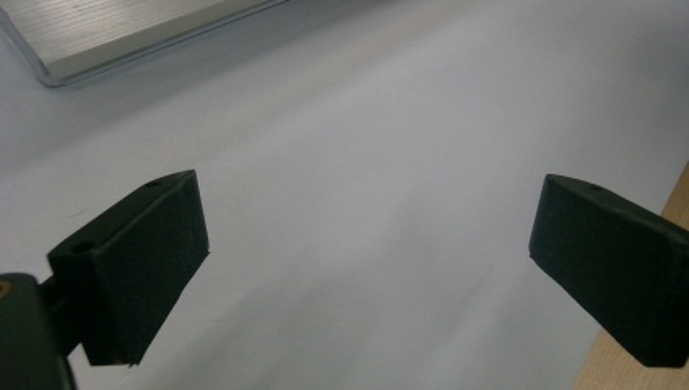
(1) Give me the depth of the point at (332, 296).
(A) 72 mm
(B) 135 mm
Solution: B
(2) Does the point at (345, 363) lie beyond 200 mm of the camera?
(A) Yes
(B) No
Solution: B
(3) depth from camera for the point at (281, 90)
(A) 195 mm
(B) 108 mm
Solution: A
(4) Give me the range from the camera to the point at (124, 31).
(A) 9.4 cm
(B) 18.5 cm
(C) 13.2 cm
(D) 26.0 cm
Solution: B
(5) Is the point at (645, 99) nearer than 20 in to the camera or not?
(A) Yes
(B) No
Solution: A
